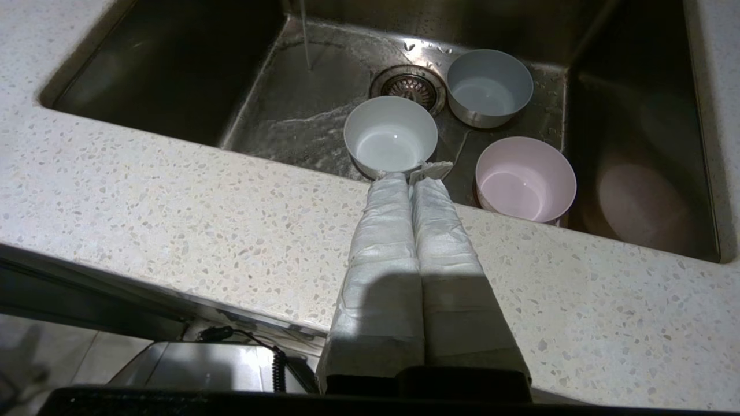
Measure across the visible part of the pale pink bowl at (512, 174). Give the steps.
Real span ~ 13.3 cm
Edges: (476, 166), (576, 189)
Apparent span = sqrt((576 - 476)**2 + (189 - 166)**2) = 103 px
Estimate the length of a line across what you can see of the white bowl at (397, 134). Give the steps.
Real span ~ 12.7 cm
Edges: (345, 142), (437, 128)
Apparent span = sqrt((437 - 345)**2 + (142 - 128)**2) = 93 px
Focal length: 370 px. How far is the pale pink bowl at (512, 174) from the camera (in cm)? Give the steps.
Depth = focal length * real span / apparent span = 370 * 13.3 / 103 = 47.8 cm
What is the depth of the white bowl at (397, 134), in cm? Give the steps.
Depth = focal length * real span / apparent span = 370 * 12.7 / 93 = 50.5 cm
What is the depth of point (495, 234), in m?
0.227
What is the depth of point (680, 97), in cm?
32.1
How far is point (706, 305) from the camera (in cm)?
21.1
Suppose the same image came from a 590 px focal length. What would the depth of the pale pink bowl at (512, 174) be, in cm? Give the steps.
Depth = focal length * real span / apparent span = 590 * 13.3 / 103 = 76.2 cm
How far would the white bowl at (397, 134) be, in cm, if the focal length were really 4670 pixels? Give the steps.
Depth = focal length * real span / apparent span = 4670 * 12.7 / 93 = 637.7 cm
